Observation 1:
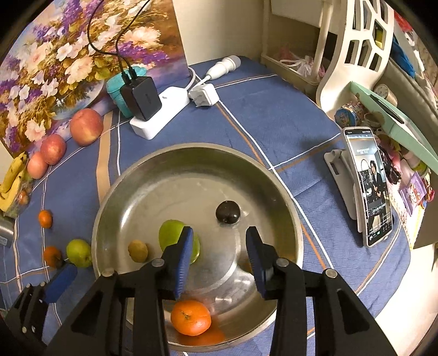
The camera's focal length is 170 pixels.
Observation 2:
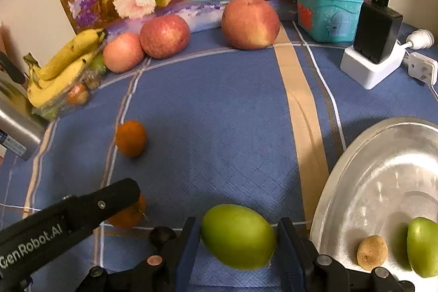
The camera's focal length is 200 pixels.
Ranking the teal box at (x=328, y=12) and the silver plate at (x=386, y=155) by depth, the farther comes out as the teal box.
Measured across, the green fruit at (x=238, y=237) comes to 4.9 cm.
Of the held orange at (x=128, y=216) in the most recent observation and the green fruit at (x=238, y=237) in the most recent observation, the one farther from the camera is the held orange.
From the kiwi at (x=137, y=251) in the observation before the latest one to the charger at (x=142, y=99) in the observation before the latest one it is 20.4 cm.
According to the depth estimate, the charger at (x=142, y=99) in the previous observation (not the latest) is 20.2 cm from the camera.
